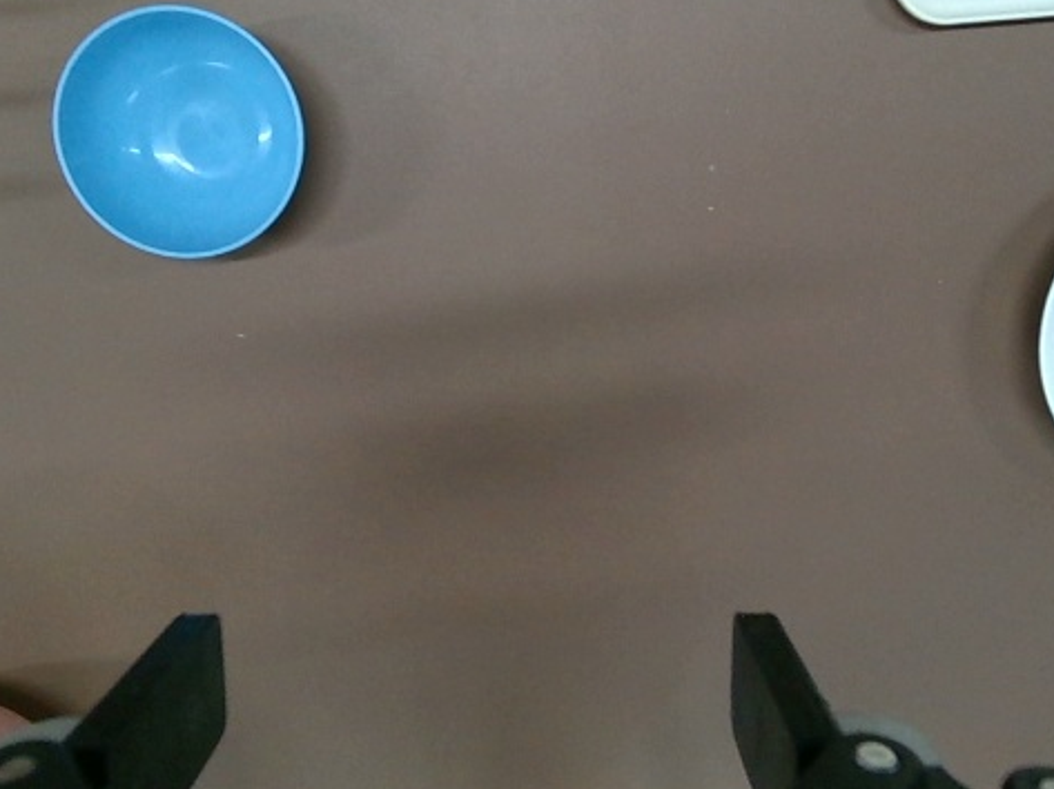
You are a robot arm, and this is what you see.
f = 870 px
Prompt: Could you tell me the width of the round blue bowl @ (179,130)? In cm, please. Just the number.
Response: 13.5

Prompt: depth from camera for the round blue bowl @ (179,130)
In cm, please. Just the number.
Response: 50.6

